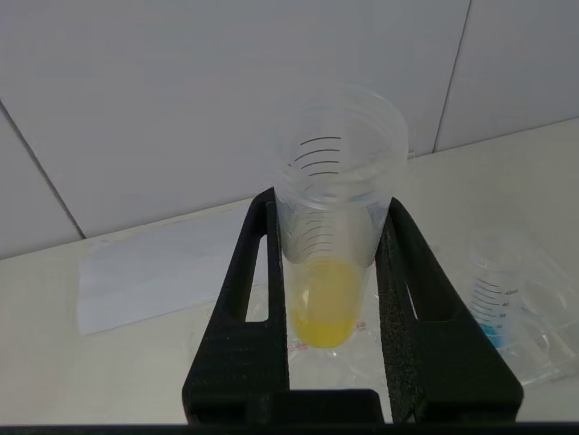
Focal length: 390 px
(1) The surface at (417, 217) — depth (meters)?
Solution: Approx. 0.386 meters
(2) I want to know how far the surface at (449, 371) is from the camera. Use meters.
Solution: Approx. 0.068 meters
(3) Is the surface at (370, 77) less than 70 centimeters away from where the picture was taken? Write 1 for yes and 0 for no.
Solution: 1
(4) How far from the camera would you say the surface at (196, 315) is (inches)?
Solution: Approx. 12.7 inches
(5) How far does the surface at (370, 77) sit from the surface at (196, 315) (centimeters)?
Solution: Approx. 26.5 centimeters
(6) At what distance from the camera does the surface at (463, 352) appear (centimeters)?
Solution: Approx. 7.1 centimeters
